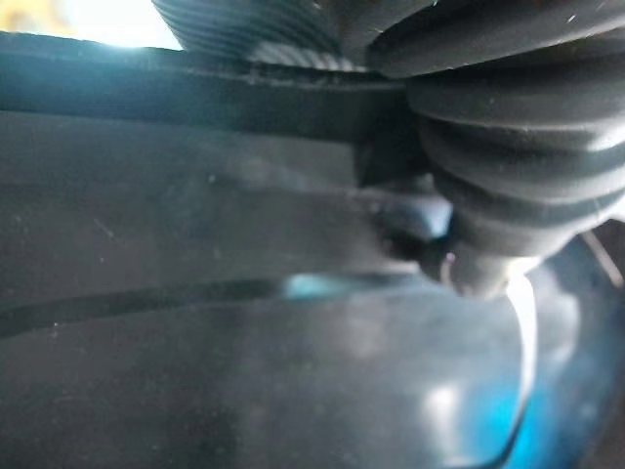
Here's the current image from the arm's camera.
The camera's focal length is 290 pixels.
Which of the point at (213, 294) and the point at (547, 382) is at the greater distance from the camera? Format: JSON
Answer: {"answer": "point at (547, 382)"}
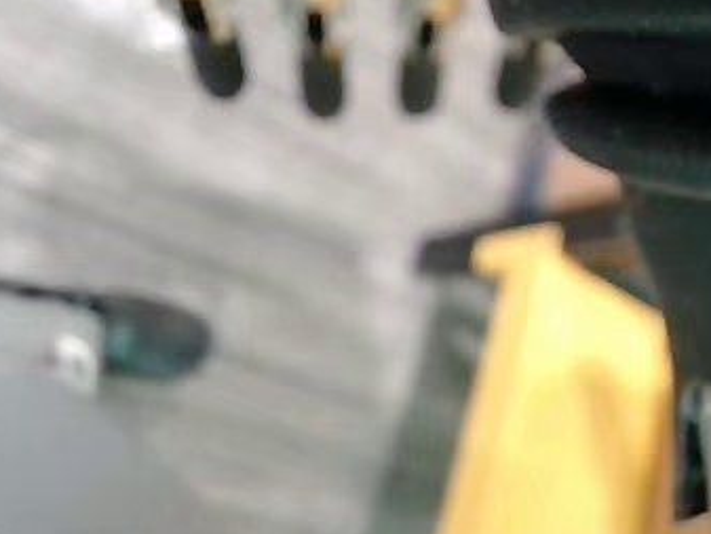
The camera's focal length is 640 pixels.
Which of the point at (372, 435) and the point at (446, 28) is at the greater distance from the camera? Format: JSON
Answer: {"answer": "point at (372, 435)"}
